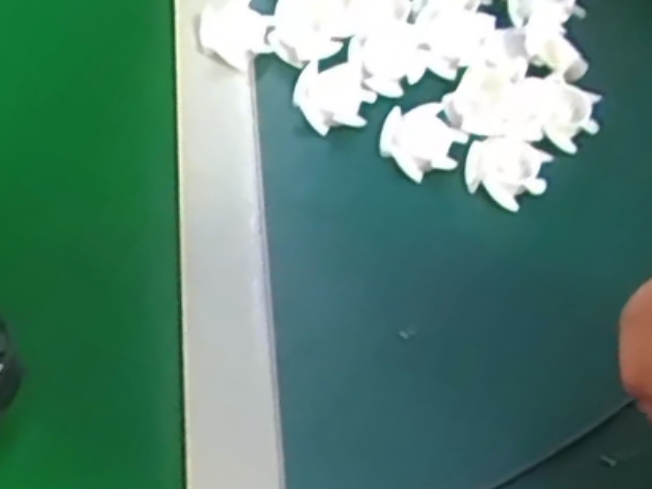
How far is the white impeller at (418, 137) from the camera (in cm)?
46.4
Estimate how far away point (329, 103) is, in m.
0.469
